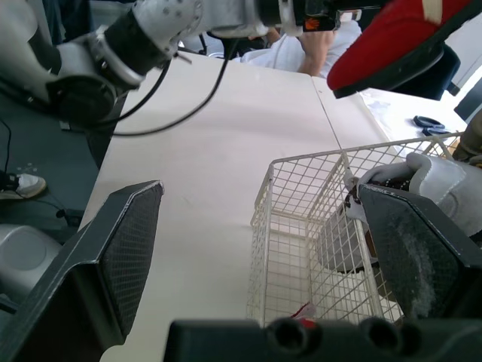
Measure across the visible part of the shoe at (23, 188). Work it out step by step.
Real size: about 8.5 cm
Opposite edges: (23, 174), (23, 198)
Apparent size = 198 - 174 = 24 px
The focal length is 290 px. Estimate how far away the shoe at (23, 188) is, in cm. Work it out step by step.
Depth = focal length * real size / apparent size = 290 * 8.5 / 24 = 102.7 cm
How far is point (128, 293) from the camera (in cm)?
7.0
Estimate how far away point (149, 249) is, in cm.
8.8
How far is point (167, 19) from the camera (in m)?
0.256
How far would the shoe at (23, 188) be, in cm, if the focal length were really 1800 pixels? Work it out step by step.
Depth = focal length * real size / apparent size = 1800 * 8.5 / 24 = 637.5 cm
